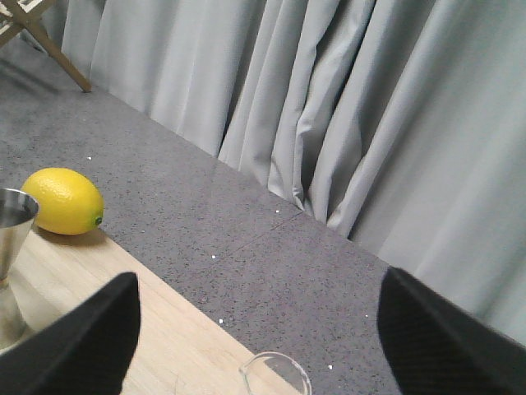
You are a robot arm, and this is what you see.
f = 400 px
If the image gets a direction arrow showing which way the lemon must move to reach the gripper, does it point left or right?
right

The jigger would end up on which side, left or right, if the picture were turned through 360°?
left

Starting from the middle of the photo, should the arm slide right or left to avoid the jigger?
right

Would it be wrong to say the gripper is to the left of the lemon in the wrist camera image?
yes

